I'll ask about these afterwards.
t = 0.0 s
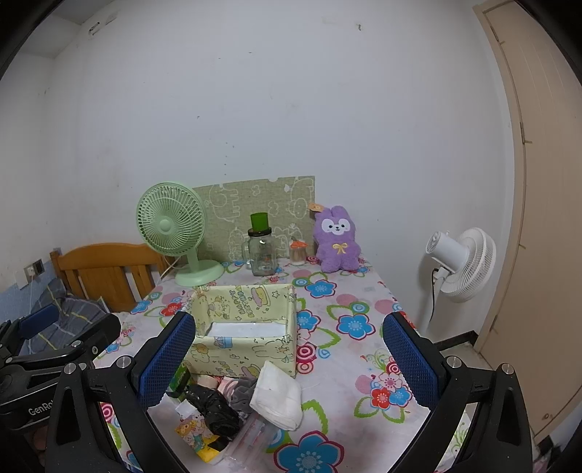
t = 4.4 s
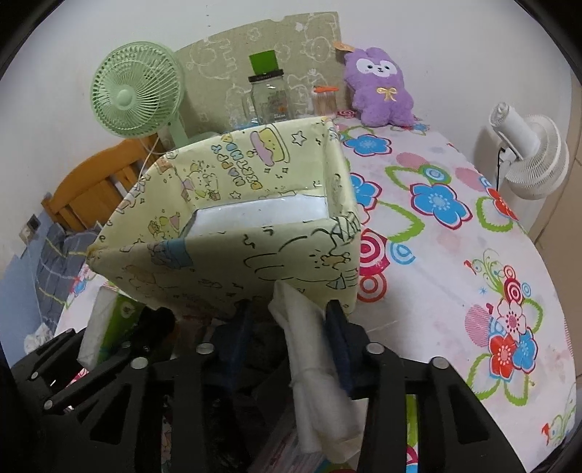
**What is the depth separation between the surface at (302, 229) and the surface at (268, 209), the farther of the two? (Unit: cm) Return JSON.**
{"value_cm": 15.1}

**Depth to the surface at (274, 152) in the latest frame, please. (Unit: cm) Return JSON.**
{"value_cm": 20.9}

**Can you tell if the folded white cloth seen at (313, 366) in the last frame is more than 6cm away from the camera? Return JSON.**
{"value": true}

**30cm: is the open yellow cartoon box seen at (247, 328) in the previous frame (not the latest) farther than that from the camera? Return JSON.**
{"value": true}

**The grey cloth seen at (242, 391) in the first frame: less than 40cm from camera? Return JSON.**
{"value": true}

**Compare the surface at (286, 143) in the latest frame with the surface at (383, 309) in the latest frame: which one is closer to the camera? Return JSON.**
{"value": "surface at (383, 309) in the latest frame"}

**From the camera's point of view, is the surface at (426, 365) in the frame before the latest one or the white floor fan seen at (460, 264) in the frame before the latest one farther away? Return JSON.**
{"value": "white floor fan seen at (460, 264) in the frame before the latest one"}

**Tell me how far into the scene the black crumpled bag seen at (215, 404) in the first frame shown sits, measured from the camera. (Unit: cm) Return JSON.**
{"value_cm": 22.3}

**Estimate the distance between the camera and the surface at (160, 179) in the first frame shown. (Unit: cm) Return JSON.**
{"value_cm": 70.4}

